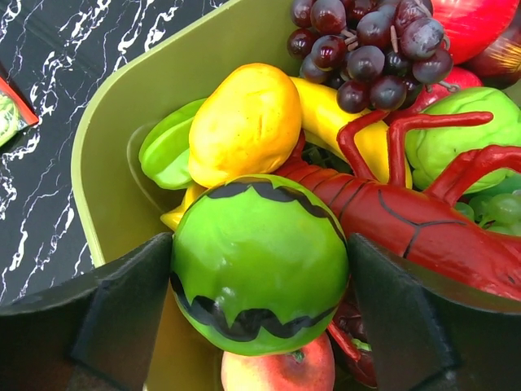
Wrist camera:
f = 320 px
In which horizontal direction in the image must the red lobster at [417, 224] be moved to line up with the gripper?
Left

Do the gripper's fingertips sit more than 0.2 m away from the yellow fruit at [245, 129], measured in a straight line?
Nope

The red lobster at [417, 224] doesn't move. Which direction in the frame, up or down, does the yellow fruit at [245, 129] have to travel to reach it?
Down

